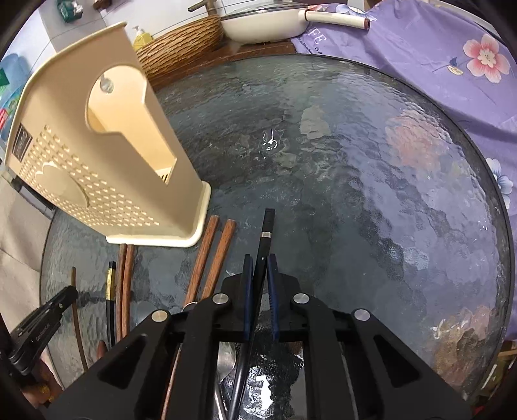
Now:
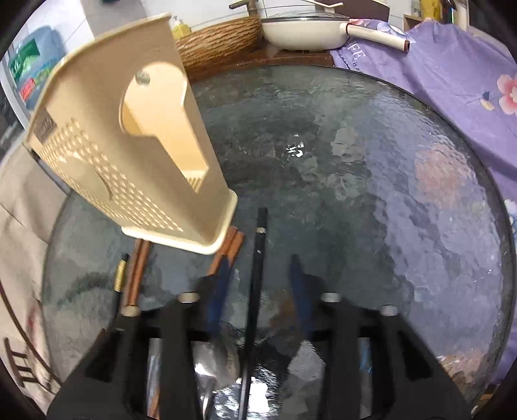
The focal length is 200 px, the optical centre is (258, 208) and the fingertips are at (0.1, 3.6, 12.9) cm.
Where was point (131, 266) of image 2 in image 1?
[118, 273]
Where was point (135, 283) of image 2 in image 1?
[125, 289]
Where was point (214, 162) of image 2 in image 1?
[182, 155]
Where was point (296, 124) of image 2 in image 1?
[262, 111]
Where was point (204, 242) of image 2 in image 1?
[184, 235]
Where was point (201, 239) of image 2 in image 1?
[180, 232]
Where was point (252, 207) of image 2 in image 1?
[226, 194]
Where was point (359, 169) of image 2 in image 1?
[328, 143]
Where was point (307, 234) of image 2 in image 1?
[284, 211]
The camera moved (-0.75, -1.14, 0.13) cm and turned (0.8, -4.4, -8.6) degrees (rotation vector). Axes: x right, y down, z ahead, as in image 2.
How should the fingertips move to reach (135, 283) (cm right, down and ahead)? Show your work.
Same point in image 1: (125, 289)
Lens distortion: too large to triangulate
Depth by eye ≈ 14.5 cm
Right of the camera ≈ -11.0 cm
Down from the camera ≈ 6.7 cm
Offset = (right, down, depth) - fingertips = (-11.0, 6.7, 14.5) - (0.1, 3.6, 12.9) = (-11.1, 3.1, 1.6) cm
Between the fingers? no
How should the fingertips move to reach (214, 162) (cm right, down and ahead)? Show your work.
Same point in image 1: (182, 155)
Lens distortion: too large to triangulate
Depth by eye ≈ 13.6 cm
Right of the camera = (x - centre x) * depth / focal length = (214 - 258) * 13.6 / 200 = -3.0 cm
Down from the camera = (y - centre y) * depth / focal length = (162 - 208) * 13.6 / 200 = -3.1 cm
Offset = (right, down, depth) - fingertips = (-3.0, -3.1, 13.6) - (0.1, 3.6, 12.9) = (-3.1, -6.7, 0.7) cm
Between the fingers? no
